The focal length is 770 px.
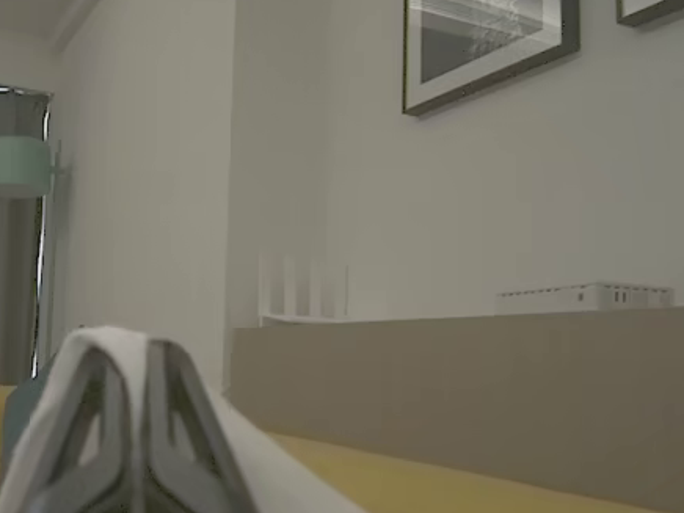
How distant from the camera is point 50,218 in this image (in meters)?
3.299

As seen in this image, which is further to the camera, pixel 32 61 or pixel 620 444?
pixel 32 61

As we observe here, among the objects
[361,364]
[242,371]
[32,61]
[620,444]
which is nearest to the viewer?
[620,444]

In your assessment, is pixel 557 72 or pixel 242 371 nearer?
pixel 557 72

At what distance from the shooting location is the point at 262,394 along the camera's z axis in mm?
1662

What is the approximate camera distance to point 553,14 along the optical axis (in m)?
1.450

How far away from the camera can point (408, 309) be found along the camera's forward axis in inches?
67.48

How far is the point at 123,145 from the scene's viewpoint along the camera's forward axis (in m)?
2.546

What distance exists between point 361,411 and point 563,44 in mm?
705

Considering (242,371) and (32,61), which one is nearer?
(242,371)

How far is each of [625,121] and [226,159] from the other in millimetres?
883

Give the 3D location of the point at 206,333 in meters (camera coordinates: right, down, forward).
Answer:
(-0.328, 0.190, 1.884)

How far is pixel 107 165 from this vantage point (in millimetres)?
2678

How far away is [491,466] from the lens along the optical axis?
1145 millimetres

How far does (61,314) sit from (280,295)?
1.554 metres

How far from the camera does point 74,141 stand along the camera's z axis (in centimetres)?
308.9

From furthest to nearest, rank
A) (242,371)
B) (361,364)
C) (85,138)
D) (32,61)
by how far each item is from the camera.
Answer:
(32,61) → (85,138) → (242,371) → (361,364)

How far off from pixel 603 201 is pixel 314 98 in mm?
855

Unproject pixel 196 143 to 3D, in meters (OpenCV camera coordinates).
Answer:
(-0.381, -0.304, 2.044)

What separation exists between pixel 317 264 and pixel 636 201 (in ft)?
2.484

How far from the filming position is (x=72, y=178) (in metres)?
3.037

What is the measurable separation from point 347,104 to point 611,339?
110.2 centimetres

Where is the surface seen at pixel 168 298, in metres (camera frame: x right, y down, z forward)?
(-0.470, 0.116, 2.092)
